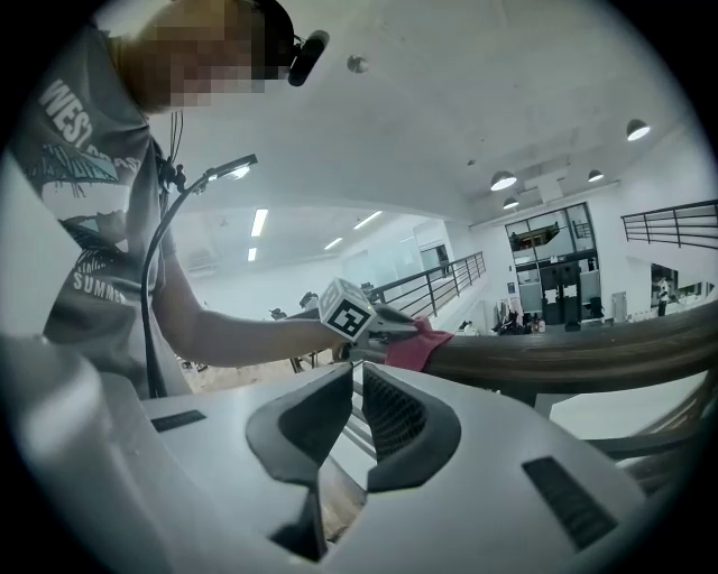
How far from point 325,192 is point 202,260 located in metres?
5.84

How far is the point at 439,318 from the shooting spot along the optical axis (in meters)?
2.90

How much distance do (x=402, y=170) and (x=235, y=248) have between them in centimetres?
576.6

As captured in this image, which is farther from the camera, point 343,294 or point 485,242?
point 485,242

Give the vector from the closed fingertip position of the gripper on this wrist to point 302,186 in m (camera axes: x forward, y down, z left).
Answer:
(1.525, -1.086, 0.603)

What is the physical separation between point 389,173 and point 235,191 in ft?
7.97

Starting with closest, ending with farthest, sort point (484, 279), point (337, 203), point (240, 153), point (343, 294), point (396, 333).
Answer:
1. point (343, 294)
2. point (396, 333)
3. point (240, 153)
4. point (337, 203)
5. point (484, 279)

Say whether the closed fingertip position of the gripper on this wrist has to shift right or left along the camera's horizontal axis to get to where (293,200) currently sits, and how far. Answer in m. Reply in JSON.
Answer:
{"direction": "left", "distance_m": 0.695}

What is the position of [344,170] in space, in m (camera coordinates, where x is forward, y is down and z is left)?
(2.020, -1.492, 0.188)

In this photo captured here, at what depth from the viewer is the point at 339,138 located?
2.05 meters

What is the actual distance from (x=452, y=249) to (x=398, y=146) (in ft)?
10.11

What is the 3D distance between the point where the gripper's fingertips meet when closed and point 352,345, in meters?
0.20

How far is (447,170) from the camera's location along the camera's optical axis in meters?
3.92

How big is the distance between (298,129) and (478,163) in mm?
4691

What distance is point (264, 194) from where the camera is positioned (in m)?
1.40

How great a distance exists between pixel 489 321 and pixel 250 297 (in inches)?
404.18

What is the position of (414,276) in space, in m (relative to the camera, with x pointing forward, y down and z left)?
(2.761, -0.103, -0.930)

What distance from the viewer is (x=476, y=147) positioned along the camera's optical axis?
115.33 inches

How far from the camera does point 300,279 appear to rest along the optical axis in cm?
733.7

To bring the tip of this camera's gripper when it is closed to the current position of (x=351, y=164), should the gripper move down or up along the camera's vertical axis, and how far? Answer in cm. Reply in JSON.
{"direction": "up", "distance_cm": 172.9}

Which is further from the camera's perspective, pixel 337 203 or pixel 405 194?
pixel 405 194

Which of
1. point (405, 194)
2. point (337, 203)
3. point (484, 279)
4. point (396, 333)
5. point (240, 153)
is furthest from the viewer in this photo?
point (484, 279)

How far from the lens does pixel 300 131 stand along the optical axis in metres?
1.69

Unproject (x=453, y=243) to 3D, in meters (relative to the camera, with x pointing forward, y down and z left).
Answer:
(4.626, -1.160, -2.836)

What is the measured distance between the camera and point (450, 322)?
2.85m

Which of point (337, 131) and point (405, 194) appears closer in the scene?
point (337, 131)

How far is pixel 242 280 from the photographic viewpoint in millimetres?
5917
